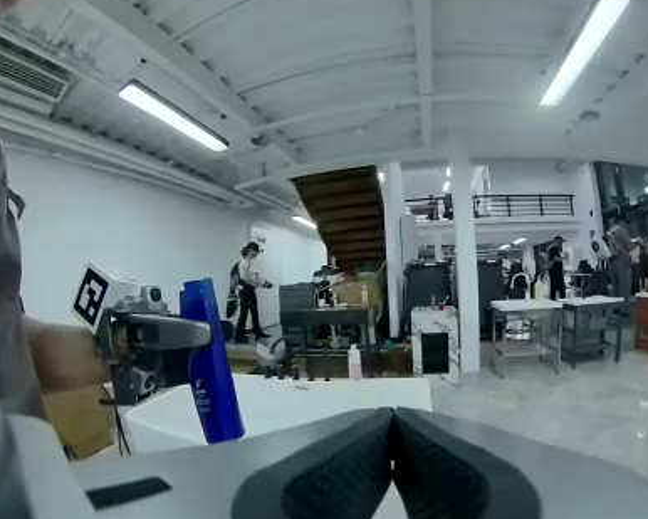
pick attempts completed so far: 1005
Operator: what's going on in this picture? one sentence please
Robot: a gripper is holding a blue bottle over a white surface in a big white workshop-like room, with a few people standing in the background.
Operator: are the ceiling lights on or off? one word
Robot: on
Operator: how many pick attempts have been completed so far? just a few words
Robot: 1005 pick attempts
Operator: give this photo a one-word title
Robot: workshop
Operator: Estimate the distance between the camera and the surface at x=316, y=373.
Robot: 3.11 metres
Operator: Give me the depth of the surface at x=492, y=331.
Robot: 2.47 metres
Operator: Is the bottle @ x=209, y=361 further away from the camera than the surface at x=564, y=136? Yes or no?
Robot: No
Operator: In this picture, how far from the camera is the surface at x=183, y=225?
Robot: 3.68 metres
